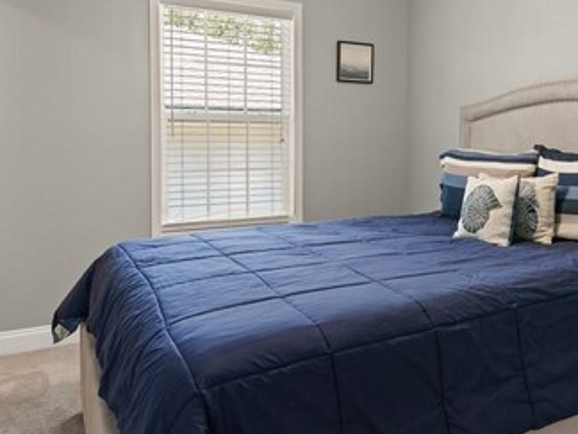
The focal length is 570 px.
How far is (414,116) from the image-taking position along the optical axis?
14.7 feet

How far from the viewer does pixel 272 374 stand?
1376 millimetres

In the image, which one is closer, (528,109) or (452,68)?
(528,109)

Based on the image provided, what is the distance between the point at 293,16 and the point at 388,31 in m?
0.82

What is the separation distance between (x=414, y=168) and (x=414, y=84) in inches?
26.9

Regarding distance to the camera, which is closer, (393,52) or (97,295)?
(97,295)

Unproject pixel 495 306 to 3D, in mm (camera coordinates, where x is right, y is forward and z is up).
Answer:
(620, 1671, -269)

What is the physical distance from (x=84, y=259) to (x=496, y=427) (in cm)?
290

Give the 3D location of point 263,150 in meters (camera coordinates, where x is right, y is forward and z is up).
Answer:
(-0.17, 4.28, 0.49)

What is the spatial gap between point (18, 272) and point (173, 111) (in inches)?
51.7

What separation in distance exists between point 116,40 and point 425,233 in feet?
7.63

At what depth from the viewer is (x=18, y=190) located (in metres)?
3.67

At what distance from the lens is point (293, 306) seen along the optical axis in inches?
64.1

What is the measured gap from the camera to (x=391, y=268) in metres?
2.02

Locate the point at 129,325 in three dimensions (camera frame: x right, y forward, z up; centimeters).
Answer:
(-44, 180, -30)

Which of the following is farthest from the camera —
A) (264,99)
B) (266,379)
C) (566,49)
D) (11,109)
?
(264,99)

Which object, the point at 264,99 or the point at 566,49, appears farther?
the point at 264,99

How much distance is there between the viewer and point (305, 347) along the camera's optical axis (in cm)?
143

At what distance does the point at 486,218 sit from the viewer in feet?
8.09

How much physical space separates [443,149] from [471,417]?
9.40 ft

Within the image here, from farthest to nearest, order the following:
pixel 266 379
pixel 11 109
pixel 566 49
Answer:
pixel 11 109 > pixel 566 49 > pixel 266 379

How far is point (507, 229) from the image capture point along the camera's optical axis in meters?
2.41

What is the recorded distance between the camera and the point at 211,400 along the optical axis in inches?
52.3
